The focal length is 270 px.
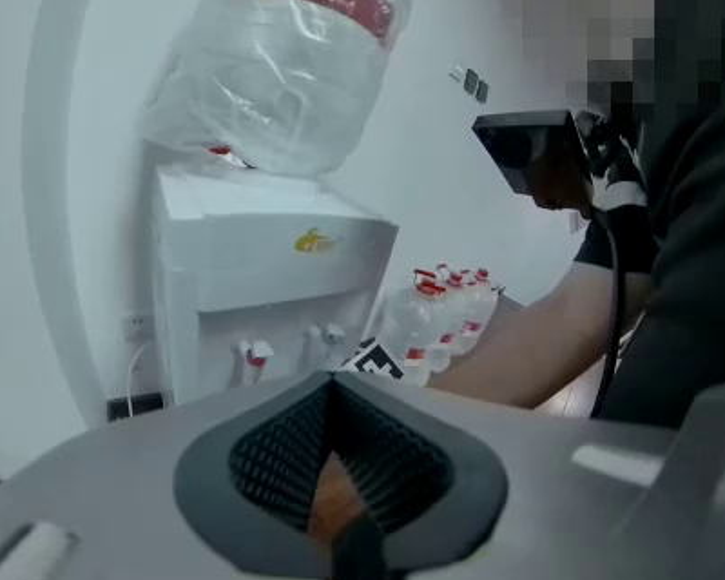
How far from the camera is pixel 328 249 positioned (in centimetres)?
28.1

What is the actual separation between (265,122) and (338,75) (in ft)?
0.342

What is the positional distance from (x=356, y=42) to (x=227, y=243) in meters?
0.273

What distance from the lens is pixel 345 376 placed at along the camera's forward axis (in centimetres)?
10.5

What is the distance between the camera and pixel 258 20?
178mm

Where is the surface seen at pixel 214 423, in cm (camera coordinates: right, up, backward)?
(-4.0, -4.0, -6.9)

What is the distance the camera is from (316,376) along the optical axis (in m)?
0.105

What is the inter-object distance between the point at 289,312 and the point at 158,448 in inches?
9.89

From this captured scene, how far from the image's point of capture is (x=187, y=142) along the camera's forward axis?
231 millimetres

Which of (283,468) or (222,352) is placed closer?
(283,468)

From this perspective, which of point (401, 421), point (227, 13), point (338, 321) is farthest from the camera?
point (338, 321)

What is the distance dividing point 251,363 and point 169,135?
27.7 cm

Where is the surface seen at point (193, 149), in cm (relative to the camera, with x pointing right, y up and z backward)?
(-18.8, 15.4, -24.1)

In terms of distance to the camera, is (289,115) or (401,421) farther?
(289,115)

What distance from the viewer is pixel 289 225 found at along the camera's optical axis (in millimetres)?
238

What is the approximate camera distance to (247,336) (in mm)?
279

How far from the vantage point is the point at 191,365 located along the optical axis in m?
0.233

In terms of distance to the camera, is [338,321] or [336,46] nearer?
[336,46]

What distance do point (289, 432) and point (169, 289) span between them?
0.172m

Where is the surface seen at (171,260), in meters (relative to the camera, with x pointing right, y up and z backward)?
(-0.145, 0.019, -0.177)

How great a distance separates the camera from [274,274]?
0.812ft

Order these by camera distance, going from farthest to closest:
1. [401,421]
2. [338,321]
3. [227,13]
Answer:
[338,321] > [227,13] > [401,421]
